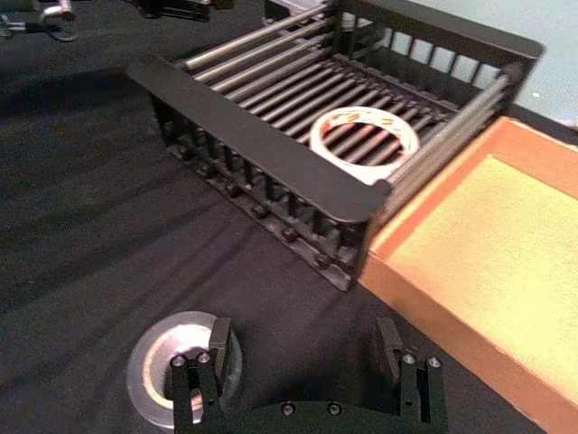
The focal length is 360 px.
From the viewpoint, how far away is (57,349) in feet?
0.706

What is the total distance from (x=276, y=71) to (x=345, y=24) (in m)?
0.103

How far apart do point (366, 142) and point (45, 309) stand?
283 mm

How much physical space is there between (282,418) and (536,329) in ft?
0.640

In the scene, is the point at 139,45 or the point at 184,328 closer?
the point at 184,328

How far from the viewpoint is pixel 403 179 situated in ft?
0.708

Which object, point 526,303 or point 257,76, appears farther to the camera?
point 257,76

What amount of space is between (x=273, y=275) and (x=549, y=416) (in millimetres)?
172

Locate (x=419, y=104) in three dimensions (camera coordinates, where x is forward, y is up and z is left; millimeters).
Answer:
(362, 121, -131)

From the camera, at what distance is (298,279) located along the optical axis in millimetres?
248

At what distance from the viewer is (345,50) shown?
0.417 metres

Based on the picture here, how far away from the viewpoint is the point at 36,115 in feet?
1.212

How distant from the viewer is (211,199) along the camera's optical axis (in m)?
0.296

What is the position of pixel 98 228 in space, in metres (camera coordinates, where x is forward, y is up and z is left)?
(0.275, -0.005, 0.150)

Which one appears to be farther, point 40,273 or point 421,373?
point 40,273

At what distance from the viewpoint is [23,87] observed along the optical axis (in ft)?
1.324

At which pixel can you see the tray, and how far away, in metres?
(366, 137), 0.336 metres

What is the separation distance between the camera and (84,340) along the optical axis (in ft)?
0.718
